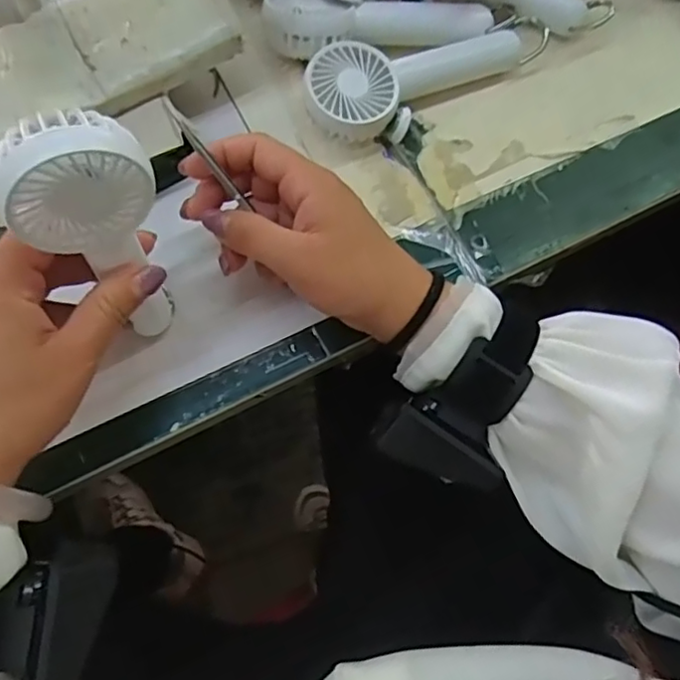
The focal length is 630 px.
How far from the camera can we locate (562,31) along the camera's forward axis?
428mm

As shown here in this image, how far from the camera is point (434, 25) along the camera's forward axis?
0.421 meters

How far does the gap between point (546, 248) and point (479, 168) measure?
0.066 metres

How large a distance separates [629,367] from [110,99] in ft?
1.006

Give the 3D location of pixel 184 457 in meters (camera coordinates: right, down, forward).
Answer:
(-0.255, 0.193, 1.039)

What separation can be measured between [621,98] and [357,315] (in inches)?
9.94

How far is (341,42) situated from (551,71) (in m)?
0.147

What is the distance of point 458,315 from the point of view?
314 millimetres

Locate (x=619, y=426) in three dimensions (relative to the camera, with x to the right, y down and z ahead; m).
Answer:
(0.127, 0.040, 0.288)

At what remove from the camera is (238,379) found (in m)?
0.352

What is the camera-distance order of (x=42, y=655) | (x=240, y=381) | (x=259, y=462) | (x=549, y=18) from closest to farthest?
1. (x=42, y=655)
2. (x=240, y=381)
3. (x=549, y=18)
4. (x=259, y=462)

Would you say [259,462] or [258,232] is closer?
[258,232]

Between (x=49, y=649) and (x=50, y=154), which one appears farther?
(x=49, y=649)

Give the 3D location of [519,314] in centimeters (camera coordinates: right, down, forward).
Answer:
(9.4, -1.3, 33.1)

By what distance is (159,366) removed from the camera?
0.356m

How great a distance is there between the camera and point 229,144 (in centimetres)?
32.6

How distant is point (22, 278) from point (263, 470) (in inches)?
32.16

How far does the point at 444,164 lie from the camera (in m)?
0.402

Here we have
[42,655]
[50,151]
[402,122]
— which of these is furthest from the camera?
[402,122]

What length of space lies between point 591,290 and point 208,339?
633 millimetres

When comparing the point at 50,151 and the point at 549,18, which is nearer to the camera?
the point at 50,151

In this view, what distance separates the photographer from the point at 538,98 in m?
0.420

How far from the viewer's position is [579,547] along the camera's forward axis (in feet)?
1.073
